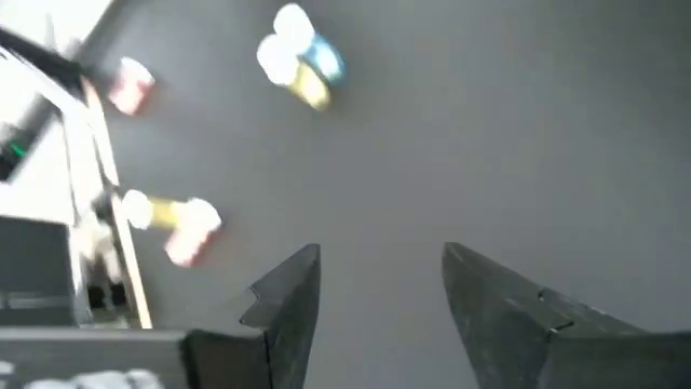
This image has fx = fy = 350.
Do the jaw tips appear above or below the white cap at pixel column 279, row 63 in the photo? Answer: In the photo, the jaw tips are below the white cap at pixel column 279, row 63.
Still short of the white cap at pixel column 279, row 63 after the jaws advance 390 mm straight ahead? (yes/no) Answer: No
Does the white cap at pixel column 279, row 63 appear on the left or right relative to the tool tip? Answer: Left, I think.
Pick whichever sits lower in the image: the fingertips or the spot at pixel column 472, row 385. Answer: The spot at pixel column 472, row 385 is lower in the image.
